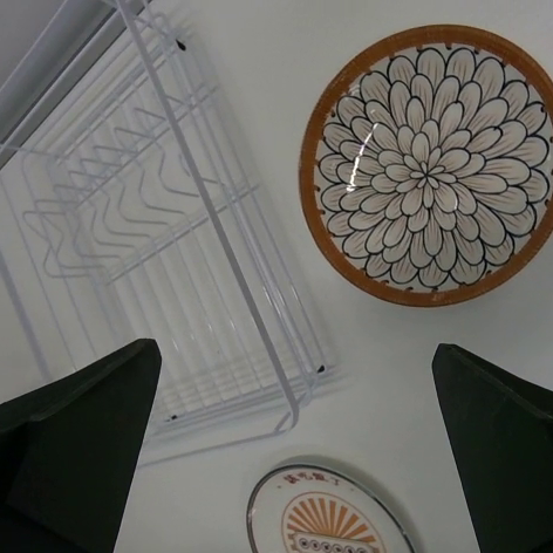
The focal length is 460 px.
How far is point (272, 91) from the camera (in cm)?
42.8
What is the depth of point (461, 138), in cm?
35.3
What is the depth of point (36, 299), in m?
0.681
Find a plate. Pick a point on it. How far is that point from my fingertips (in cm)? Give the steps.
Where the fingertips would meet: pixel (292, 353), depth ≈ 14.9 cm
Plate: pixel (437, 151), depth ≈ 36.1 cm
Forward = object depth - fingertip depth = 36.1 - 14.9 = 21.2 cm
Right of the fingertips ≈ 11.0 cm
Down from the fingertips ≈ -12.8 cm
Straight-line distance = √(forward² + right² + down²) = √(21.2² + 11.0² + (-12.8)²) = 27.1 cm
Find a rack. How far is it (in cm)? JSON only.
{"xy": [124, 223], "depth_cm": 55.8}
